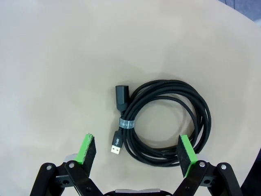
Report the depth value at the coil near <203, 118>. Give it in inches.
about 7.7in

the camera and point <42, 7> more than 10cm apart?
yes

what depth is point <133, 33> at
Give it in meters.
about 0.190m

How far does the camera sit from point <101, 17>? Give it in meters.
about 0.186m

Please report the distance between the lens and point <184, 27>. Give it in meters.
about 0.188m

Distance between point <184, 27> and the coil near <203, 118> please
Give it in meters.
about 0.134m

